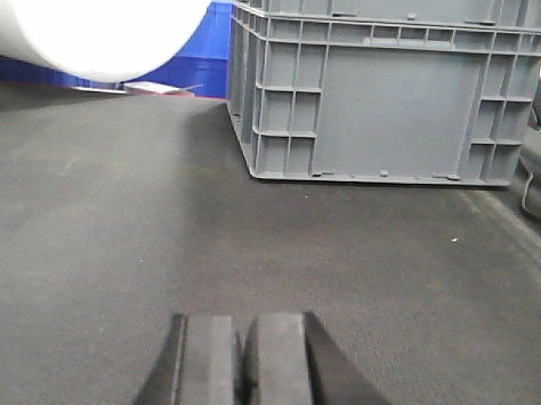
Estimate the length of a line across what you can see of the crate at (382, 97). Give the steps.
Real size ≈ 22.6 cm
Edges: (375, 182), (390, 24)
Size in the image = √((390 − 375)² + (182 − 24)²) = 159 px
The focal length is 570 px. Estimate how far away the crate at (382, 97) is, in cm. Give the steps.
Distance = focal length × real size ÷ size in the image = 570 × 22.6 ÷ 159 = 81.0 cm
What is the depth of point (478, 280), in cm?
59.5
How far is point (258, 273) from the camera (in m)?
0.58
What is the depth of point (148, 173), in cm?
85.3
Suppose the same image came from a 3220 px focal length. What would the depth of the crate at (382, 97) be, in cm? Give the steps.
Distance = focal length × real size ÷ size in the image = 3220 × 22.6 ÷ 159 = 457.7 cm
